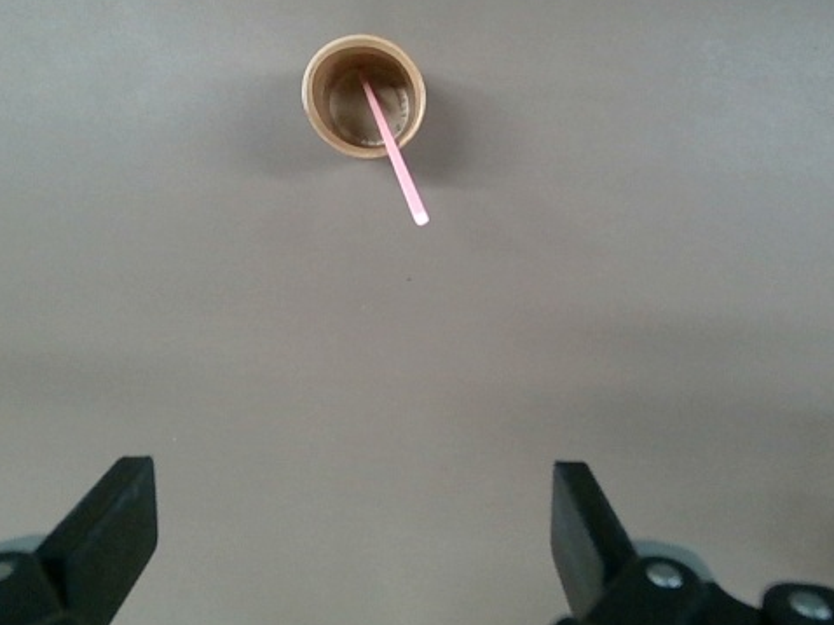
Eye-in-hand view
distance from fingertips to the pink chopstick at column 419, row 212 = 24.1 cm
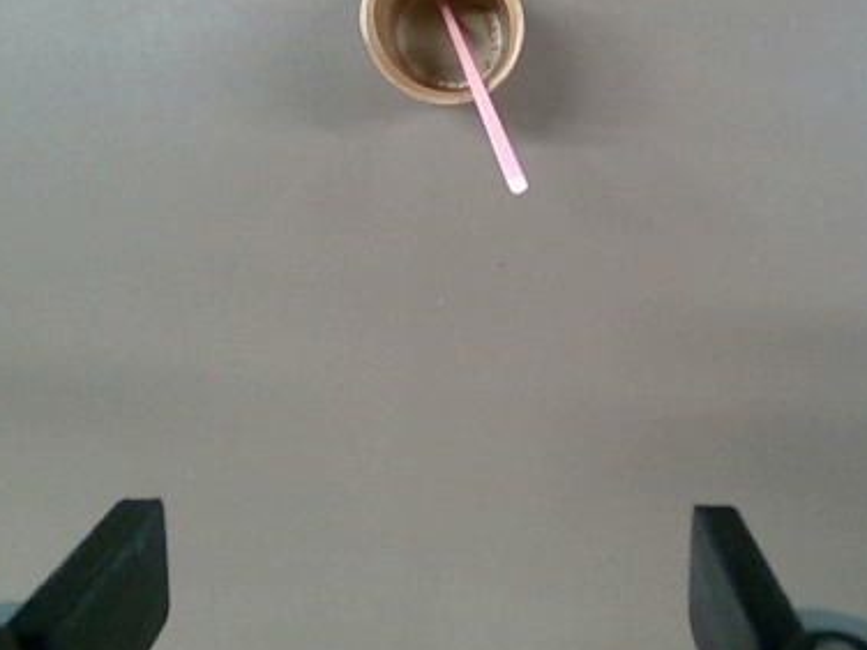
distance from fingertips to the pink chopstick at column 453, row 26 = 37.6 cm
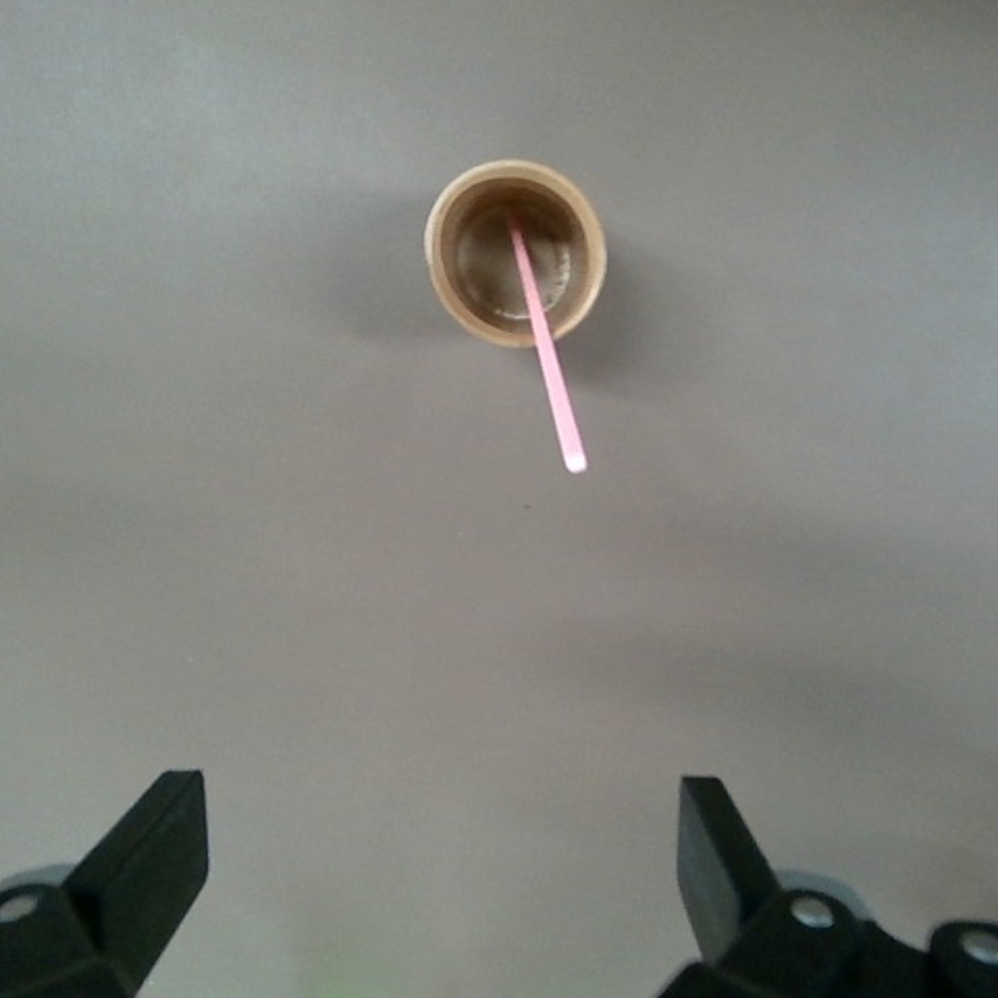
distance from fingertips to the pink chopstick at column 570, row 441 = 17.6 cm
